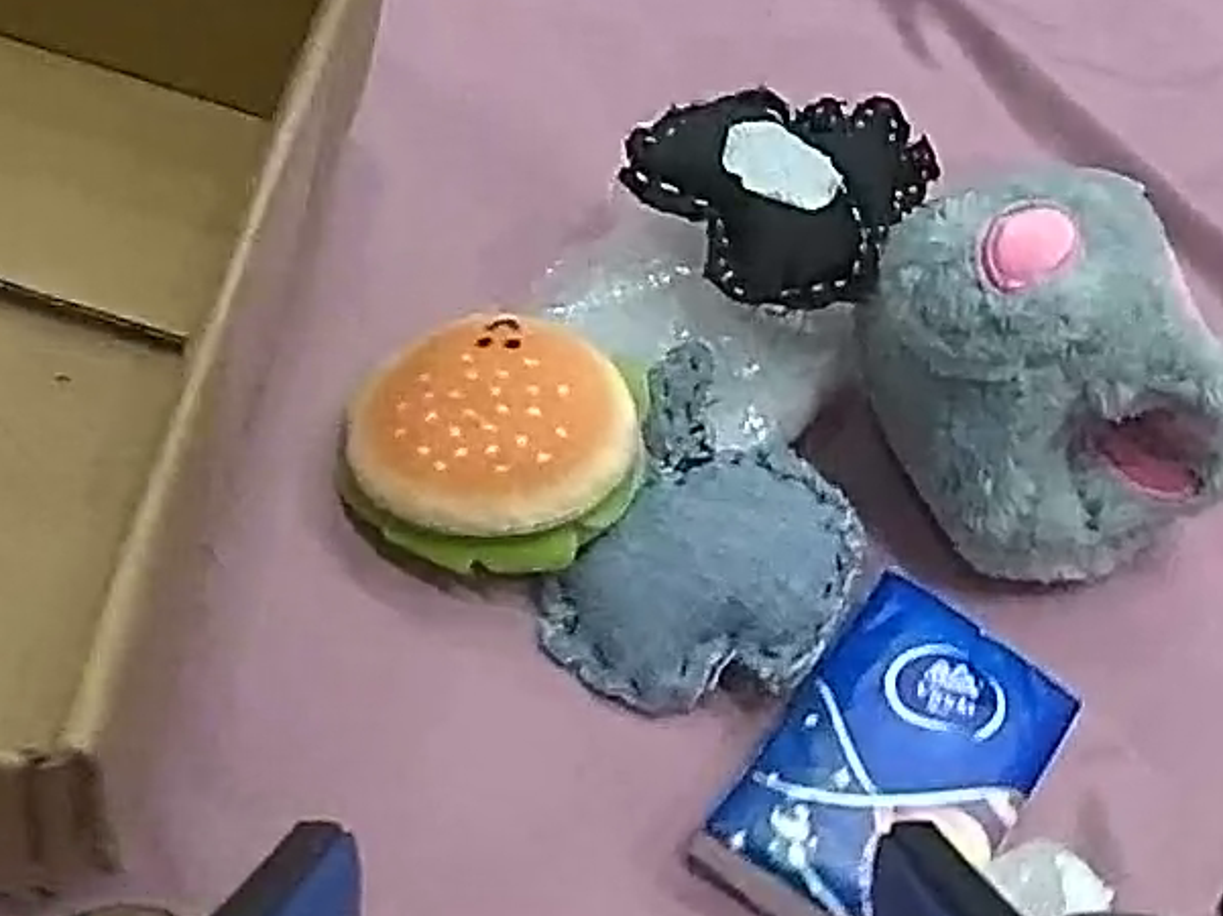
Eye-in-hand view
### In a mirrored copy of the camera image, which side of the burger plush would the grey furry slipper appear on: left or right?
left

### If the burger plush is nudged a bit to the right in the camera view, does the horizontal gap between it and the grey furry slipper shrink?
yes

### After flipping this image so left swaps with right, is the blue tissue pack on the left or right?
left

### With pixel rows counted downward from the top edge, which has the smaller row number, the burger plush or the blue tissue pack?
the burger plush

